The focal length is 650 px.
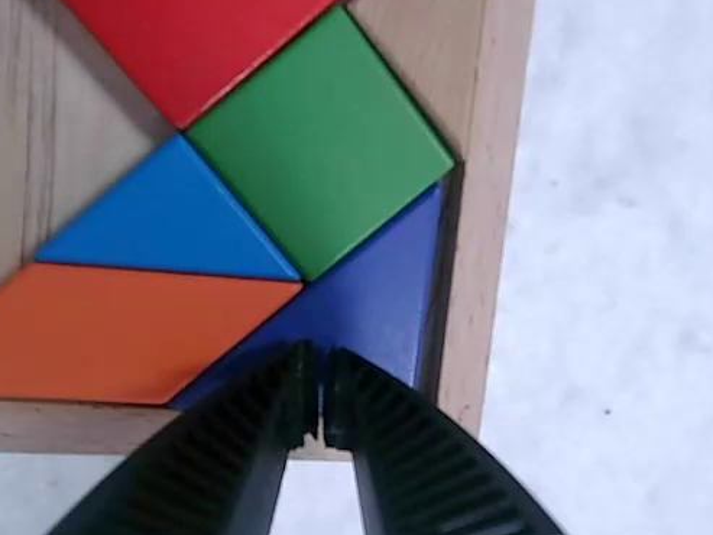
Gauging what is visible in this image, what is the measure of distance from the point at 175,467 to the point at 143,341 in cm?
3.2

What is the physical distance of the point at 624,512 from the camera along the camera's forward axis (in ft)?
0.478

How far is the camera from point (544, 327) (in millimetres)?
138

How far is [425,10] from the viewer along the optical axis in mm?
117

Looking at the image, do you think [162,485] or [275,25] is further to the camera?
[275,25]

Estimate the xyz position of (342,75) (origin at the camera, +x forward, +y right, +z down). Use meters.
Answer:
(0.114, -0.003, -0.033)

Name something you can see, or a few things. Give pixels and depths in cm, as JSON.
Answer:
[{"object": "red triangle", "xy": [207, 13], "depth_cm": 10.9}, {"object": "orange parallelogram", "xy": [91, 334], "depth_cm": 11.7}, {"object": "dark blue triangle", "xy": [372, 302], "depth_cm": 12.2}, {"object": "green square", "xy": [323, 142], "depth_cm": 11.6}]

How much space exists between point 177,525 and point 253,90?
7.0 cm

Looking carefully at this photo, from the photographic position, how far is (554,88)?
0.437 ft

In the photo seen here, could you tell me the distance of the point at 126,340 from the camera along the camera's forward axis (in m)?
0.118

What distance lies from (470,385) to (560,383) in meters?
0.025

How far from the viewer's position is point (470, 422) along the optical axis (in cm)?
12.9

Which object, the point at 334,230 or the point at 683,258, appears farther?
the point at 683,258

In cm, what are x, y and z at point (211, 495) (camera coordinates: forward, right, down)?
(8.8, -2.0, 3.1)

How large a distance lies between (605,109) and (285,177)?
2.68 inches

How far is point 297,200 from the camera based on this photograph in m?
0.117

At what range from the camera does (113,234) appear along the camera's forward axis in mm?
114

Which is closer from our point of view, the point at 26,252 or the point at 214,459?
the point at 214,459
